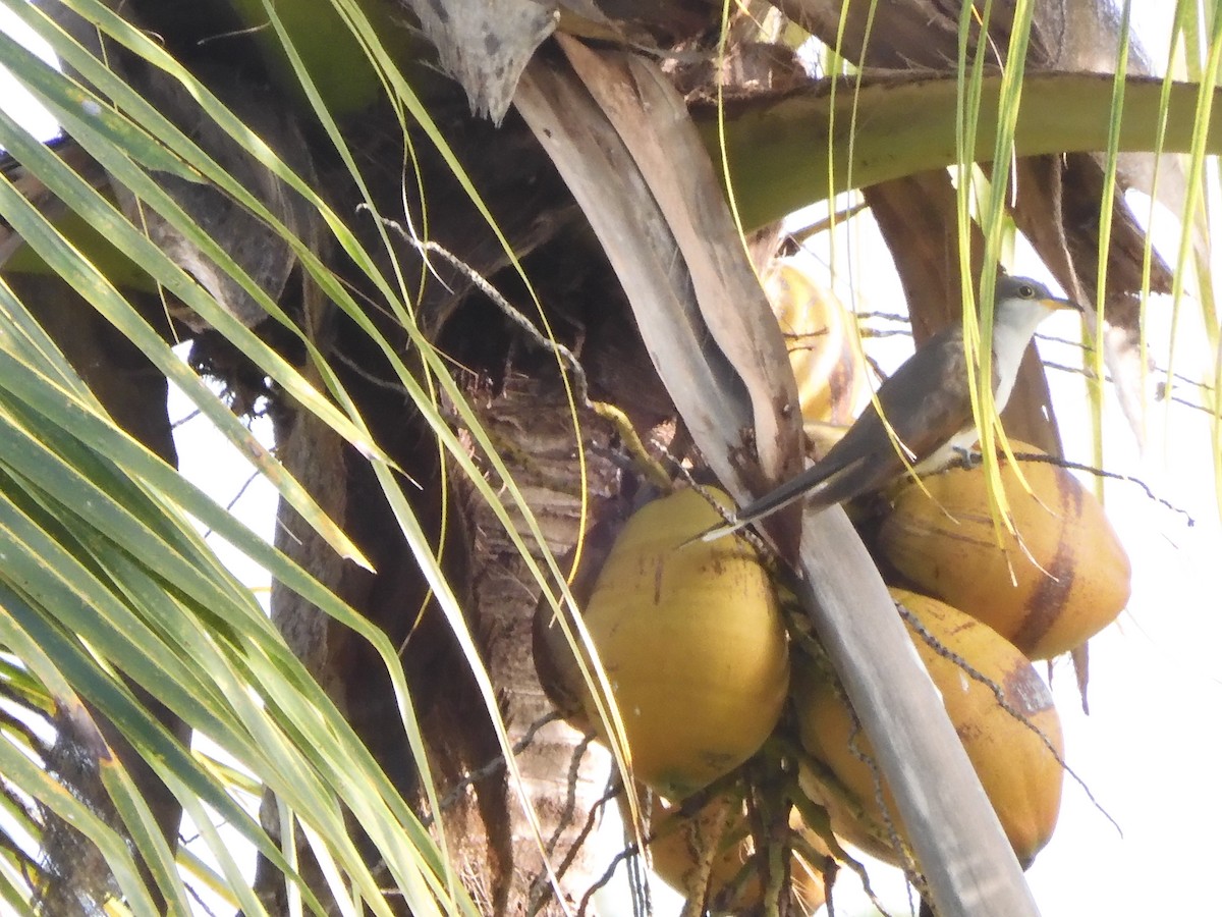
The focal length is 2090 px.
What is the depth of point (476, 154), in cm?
132.0
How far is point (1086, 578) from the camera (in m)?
1.252
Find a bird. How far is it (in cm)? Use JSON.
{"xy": [917, 410], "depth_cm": 155.2}
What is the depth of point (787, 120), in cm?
125.5
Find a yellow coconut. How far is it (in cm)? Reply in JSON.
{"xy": [688, 644], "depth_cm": 116.0}
